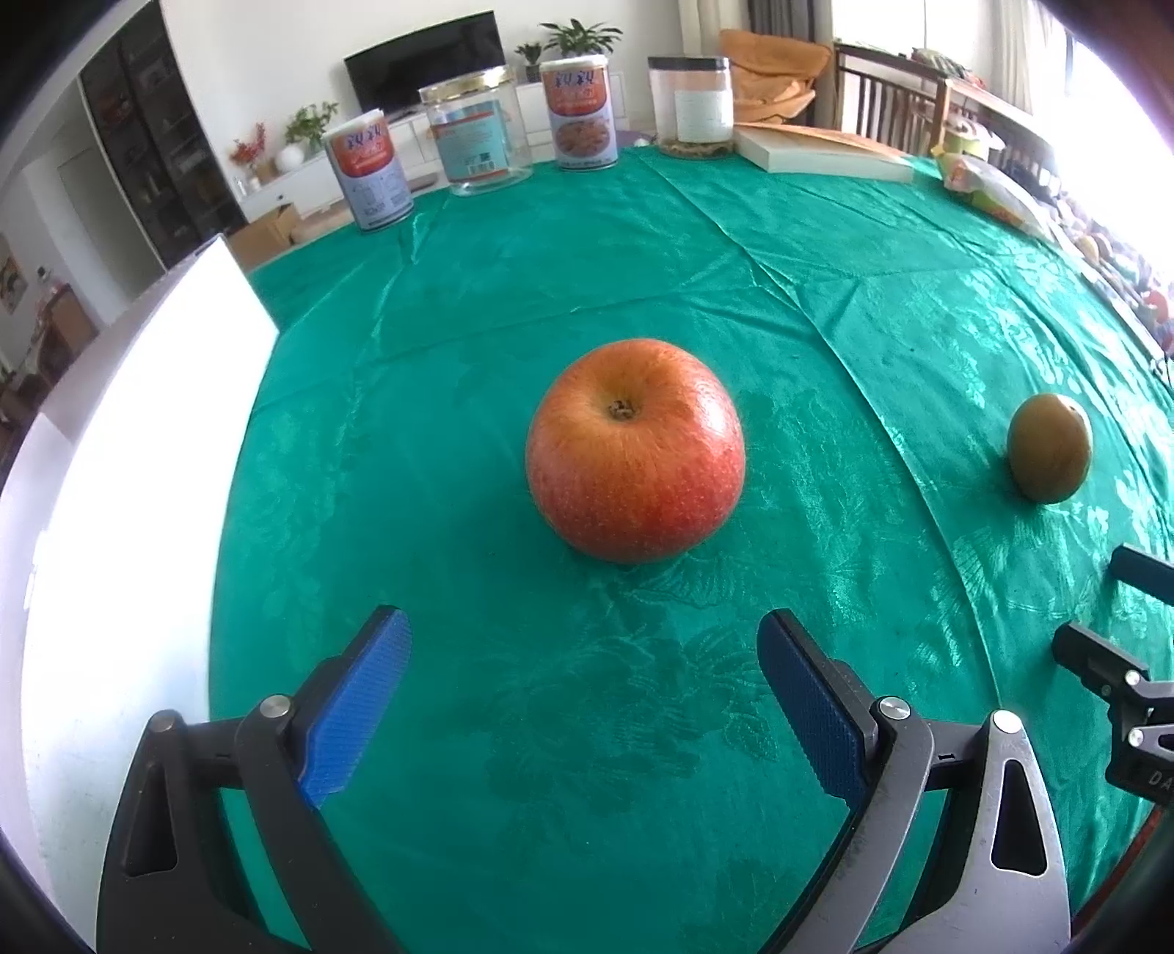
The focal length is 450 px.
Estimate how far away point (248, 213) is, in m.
1.817
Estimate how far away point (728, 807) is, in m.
0.102
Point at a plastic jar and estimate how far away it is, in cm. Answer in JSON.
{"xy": [475, 114], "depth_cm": 30.0}
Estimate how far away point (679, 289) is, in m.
0.228
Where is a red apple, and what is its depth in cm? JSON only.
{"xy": [633, 445], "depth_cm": 10.9}
